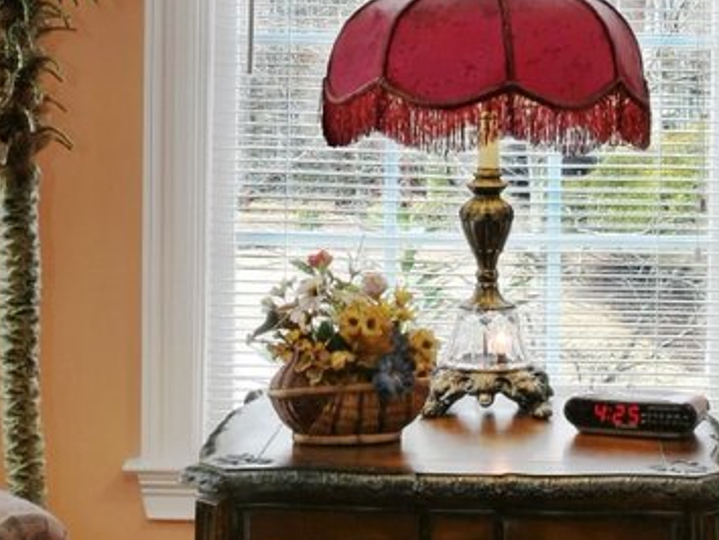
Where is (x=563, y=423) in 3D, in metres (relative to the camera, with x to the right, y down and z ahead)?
(0.30, 0.22, 2.46)

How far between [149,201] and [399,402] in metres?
1.01

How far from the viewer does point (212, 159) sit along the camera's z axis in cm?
314

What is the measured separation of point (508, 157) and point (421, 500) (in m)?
1.22

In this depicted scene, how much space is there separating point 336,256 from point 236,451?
1.07 meters

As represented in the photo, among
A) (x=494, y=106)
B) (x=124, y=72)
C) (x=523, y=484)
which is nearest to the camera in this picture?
(x=523, y=484)

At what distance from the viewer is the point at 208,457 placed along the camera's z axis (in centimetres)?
216

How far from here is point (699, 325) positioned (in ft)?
10.3

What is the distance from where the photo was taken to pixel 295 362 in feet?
7.33

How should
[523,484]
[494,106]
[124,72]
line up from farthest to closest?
[124,72] > [494,106] > [523,484]

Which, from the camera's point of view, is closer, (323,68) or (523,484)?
(523,484)

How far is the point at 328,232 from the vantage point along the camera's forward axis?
318 cm

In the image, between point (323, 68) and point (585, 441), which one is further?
point (323, 68)

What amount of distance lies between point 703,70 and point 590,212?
1.11 ft

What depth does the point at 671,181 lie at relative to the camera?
10.2 feet

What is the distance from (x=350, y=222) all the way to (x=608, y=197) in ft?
1.60

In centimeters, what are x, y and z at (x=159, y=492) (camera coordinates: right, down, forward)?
(-37, 41, 314)

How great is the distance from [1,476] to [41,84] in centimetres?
79

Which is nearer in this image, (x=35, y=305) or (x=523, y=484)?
(x=523, y=484)

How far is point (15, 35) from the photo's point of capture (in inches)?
100

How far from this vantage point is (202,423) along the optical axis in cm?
315

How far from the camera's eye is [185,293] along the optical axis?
10.2 feet

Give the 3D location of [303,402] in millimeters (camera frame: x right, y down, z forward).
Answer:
(-73, 174, 2213)
